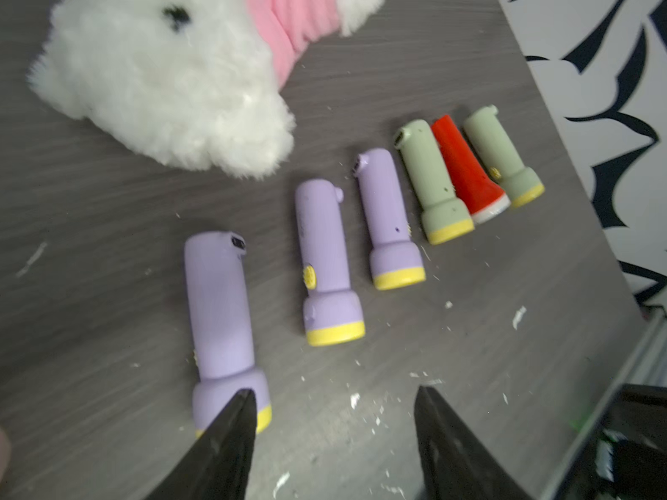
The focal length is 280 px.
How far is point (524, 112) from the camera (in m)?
0.455
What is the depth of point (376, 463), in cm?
23.4
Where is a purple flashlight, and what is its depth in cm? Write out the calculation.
Position in the image: (333, 313)
Opposite edges: (311, 180), (337, 343)
Apparent size = √((337 − 311)² + (343 − 180)²) = 165 px
Physical size ≈ 11.8 cm
Distance = focal length × physical size / apparent size = 280 × 11.8 / 165 = 20.0 cm
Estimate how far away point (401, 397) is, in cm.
25.7
